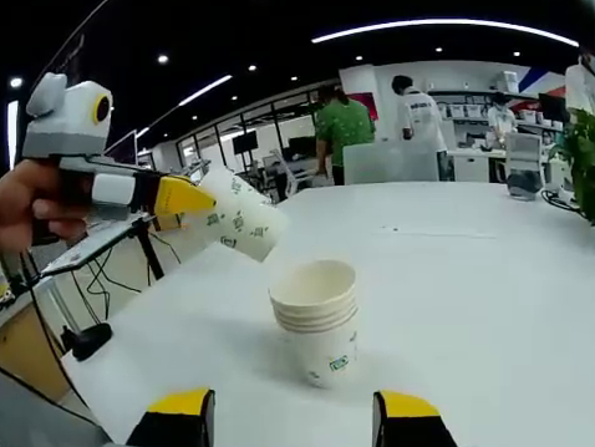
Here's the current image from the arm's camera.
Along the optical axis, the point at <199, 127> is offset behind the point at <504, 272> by 453 cm.
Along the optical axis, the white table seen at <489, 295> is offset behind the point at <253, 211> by 5 cm.
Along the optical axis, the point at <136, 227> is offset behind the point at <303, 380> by 32 cm.
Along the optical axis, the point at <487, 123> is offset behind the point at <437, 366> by 297 cm.
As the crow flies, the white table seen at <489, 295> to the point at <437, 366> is 15 cm.
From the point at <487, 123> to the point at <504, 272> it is 433 cm.
